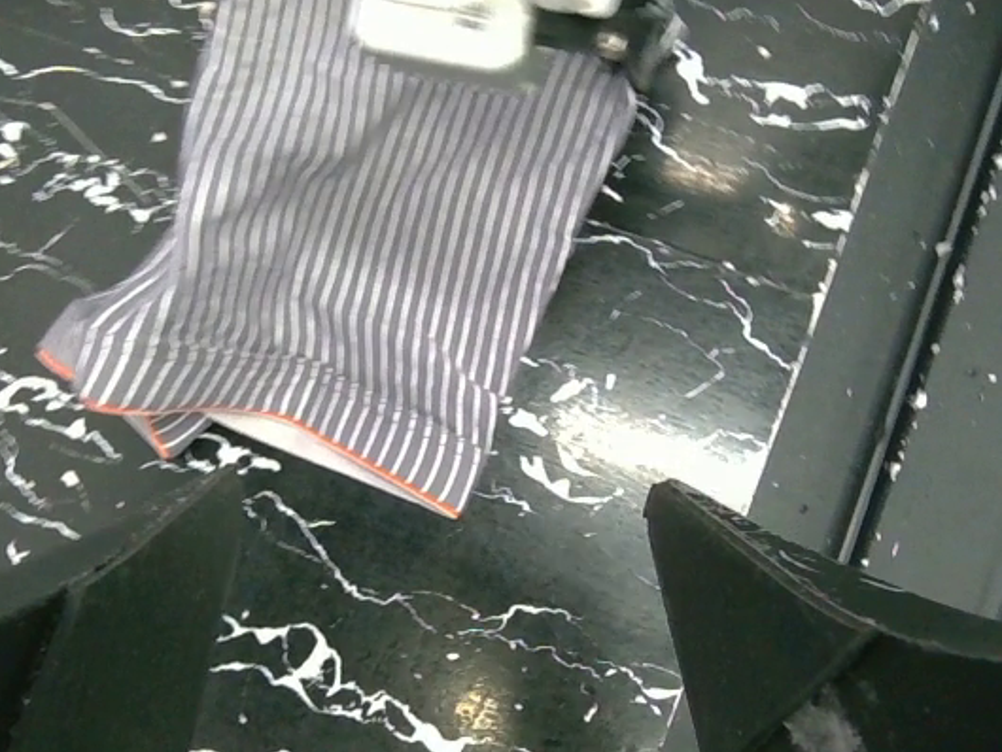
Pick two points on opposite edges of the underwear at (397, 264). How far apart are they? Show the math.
Real size ~ 14.8 cm
Opposite edges: (181, 170), (536, 325)
Size in pixels = sqrt((536 - 181)**2 + (325 - 170)**2) = 387 px
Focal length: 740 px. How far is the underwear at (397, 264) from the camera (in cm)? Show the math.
Distance from the camera = focal length * real size / size in pixels = 740 * 14.8 / 387 = 28.3 cm
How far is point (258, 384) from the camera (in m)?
0.286
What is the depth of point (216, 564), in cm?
13.4
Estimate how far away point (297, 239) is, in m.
0.298
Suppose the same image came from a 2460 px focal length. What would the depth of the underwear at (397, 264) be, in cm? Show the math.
Distance from the camera = focal length * real size / size in pixels = 2460 * 14.8 / 387 = 94.1 cm
